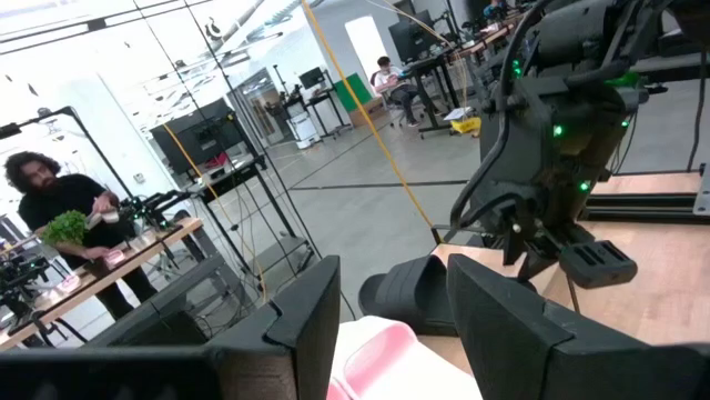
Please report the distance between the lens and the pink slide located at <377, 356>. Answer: About 1.3 ft.
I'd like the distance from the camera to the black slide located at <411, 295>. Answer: About 1.4 ft.
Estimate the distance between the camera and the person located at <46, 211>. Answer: About 7.2 ft.
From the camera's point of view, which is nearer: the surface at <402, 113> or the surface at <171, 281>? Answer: The surface at <171, 281>.
